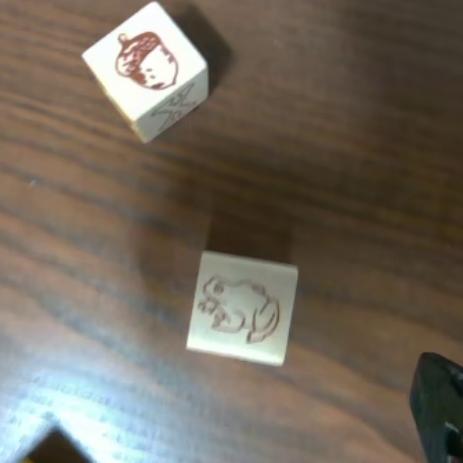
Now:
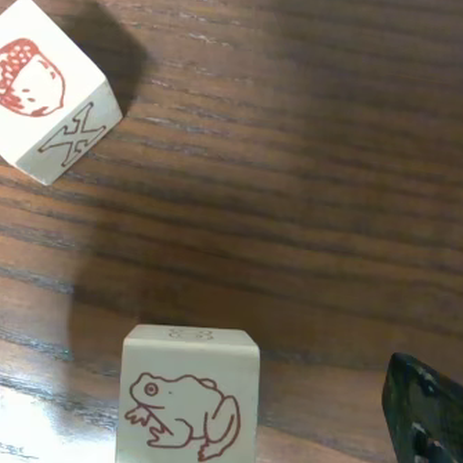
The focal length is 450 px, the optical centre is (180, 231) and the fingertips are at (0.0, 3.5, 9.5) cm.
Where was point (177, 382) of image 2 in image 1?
[237, 287]
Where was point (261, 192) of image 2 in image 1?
[309, 166]
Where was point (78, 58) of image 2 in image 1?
[188, 50]
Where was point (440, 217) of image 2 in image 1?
[446, 199]
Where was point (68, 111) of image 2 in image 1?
[176, 88]
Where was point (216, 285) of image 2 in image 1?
[266, 231]
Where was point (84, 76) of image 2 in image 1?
[192, 63]
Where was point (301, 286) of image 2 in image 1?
[332, 240]
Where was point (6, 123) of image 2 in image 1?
[131, 92]
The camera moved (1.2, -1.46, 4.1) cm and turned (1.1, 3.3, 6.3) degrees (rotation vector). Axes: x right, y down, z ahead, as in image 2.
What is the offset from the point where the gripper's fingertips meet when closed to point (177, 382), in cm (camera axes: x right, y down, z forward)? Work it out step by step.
Same point in image 1: (237, 287)
Lens distortion: small
Corrected for the turn = (237, 287) rotated by (-1.1, -3.3, -6.3) degrees = (217, 290)
Parallax in y = 290 - 382 = -92 px
Pixels from centre = 290 - 231 = 59 px
Depth = (focal length × move down - pixels from centre × move ahead) / parallax = (450 × (-1.46) - 59 × 4.1) / (-92) = (-657 - 241.9) / (-92) = -898.9 / (-92) = 9.8 cm
Right of the camera = (x - centre x) × depth / focal length = (177 - 180) × 9.8 / 450 = -0.1 cm
Down from the camera = (y - centre y) × depth / focal length = (382 - 231) × 9.8 / 450 = 3.3 cm
From the fingertips = (right, down, depth) - fingertips = (-0.1, 3.3, 9.8) - (0.0, 3.5, 9.5) = (-0.1, -0.2, 0.3) cm
Would closing now pinch that exact spot? yes
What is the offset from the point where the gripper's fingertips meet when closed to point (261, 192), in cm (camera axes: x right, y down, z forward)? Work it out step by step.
Same point in image 1: (309, 166)
Lens distortion: small
Corrected for the turn = (309, 166) rotated by (-1.1, -3.3, -6.3) degrees = (274, 164)
Parallax in y = 164 - 192 = -28 px
Pixels from centre = 164 - 231 = -67 px
Depth = (focal length × move down - pixels from centre × move ahead) / parallax = (450 × (-1.46) - (-67) × 4.1) / (-28) = (-657 - (-274.7)) / (-28) = -382.3 / (-28) = 13.7 cm
Right of the camera = (x - centre x) × depth / focal length = (261 - 180) × 13.7 / 450 = 2.5 cm
Down from the camera = (y - centre y) × depth / focal length = (192 - 231) × 13.7 / 450 = -1.2 cm
From the fingertips = (right, down, depth) - fingertips = (2.5, -1.2, 13.7) - (0.0, 3.5, 9.5) = (2.5, -4.7, 4.2) cm
Would closing now pinch that exact spot? no
